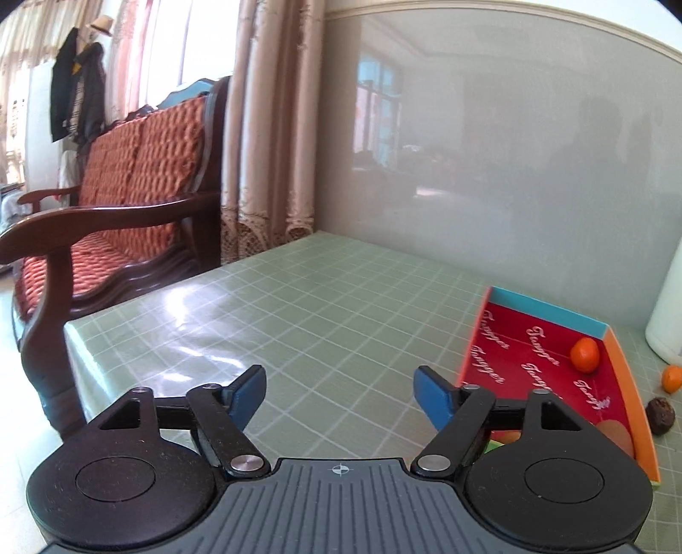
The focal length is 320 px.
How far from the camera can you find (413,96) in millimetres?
525

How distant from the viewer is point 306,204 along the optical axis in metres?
0.683

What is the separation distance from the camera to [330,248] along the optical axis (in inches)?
22.90

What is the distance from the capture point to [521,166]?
463 mm

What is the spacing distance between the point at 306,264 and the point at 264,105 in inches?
14.24

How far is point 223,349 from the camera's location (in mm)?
289

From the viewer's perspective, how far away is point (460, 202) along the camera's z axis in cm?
54.9

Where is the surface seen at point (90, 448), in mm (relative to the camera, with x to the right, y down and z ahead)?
(-60, 37, 52)

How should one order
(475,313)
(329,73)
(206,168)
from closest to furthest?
(475,313) < (329,73) < (206,168)

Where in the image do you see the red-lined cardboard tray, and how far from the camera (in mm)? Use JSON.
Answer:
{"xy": [532, 362], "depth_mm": 304}

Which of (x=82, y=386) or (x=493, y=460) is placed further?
(x=82, y=386)

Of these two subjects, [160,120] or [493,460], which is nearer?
[493,460]

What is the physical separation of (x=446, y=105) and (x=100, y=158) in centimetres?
164.2

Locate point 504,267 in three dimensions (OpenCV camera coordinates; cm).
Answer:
(30.7, -5.0, 53.6)

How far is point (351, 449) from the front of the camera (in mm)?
204

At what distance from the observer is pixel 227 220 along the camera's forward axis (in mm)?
666

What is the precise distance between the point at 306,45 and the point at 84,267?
0.865 meters

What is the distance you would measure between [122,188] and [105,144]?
1.793 ft
